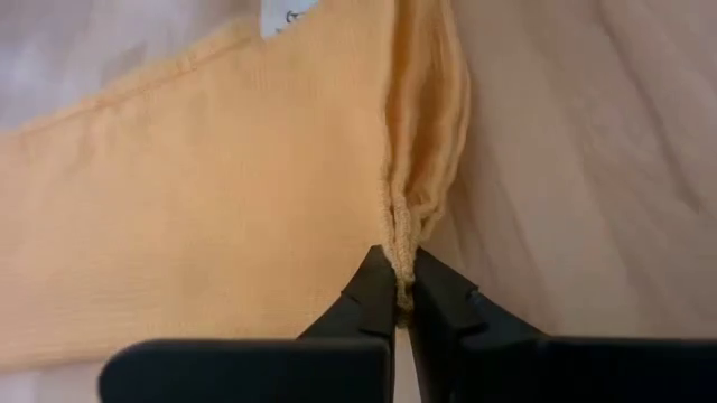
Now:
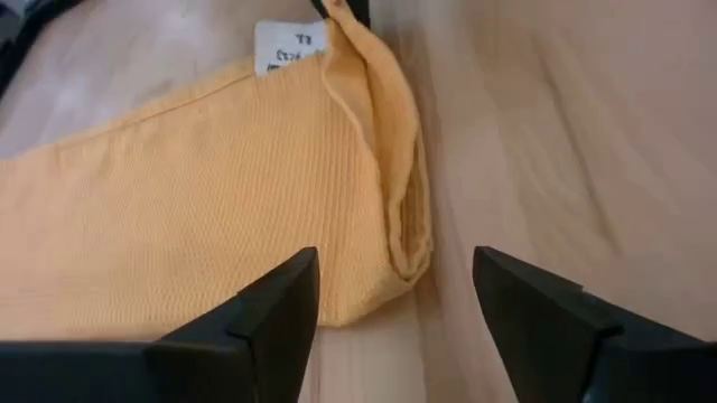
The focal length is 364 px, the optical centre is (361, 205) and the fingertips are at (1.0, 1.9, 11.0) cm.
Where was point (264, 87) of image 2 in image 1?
[271, 53]
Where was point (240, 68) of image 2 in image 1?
[233, 31]
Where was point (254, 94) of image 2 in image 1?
[259, 62]
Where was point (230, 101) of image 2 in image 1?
[229, 72]
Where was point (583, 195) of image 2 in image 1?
[660, 155]
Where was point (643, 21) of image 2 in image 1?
out of view
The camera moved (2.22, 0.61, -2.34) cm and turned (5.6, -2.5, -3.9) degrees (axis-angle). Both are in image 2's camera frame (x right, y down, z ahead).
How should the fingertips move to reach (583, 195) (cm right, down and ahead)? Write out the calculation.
Same point in image 1: (660, 155)
Lens distortion: small
Without the rotation = (660, 155) rotated by (-5.6, 2.5, 3.9) degrees = (687, 211)
Parallax in x = 687 - 583 = 104 px
Pixels from centre = 687 - 361 = 326 px
Depth = (focal length · move right - pixels from centre · move ahead) / parallax = (364 · 2.22 - 326 · (-2.34)) / 104 = (808.08 - (-762.84)) / 104 = 1570.92 / 104 = 15.1 cm
Right of the camera = (x - centre x) · depth / focal length = (583 - 361) · 15.1 / 364 = 9.2 cm
Down from the camera = (y - centre y) · depth / focal length = (195 - 205) · 15.1 / 364 = -0.4 cm
From the fingertips = (right, down, depth) - fingertips = (9.2, -0.4, 15.1) - (1.0, 1.9, 11.0) = (8.2, -2.3, 4.1) cm
Would closing now pinch that exact spot? no
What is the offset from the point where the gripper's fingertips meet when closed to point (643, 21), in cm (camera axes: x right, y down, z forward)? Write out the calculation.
Same point in image 1: out of view, so can't triangulate
Estimated depth ≈ 17.5 cm
Right of the camera ≈ 13.8 cm
Down from the camera ≈ -8.9 cm
From the fingertips = (right, down, depth) - fingertips = (13.8, -8.9, 17.5) - (1.0, 1.9, 11.0) = (12.8, -10.8, 6.5) cm
Would closing now pinch that exact spot? no
